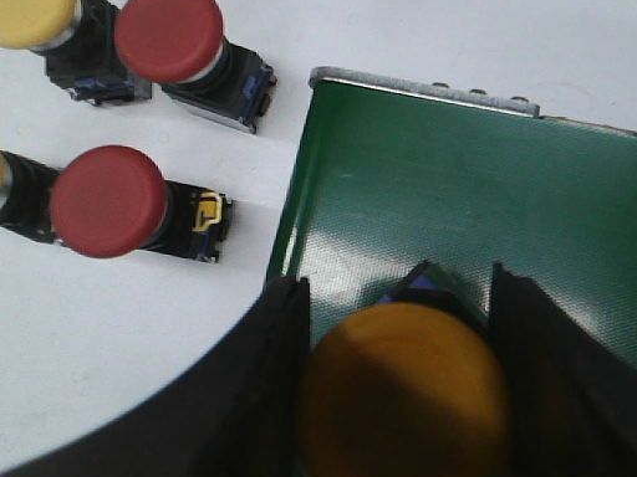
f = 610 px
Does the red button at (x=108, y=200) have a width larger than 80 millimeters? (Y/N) N.
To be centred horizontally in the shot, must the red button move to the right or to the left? right
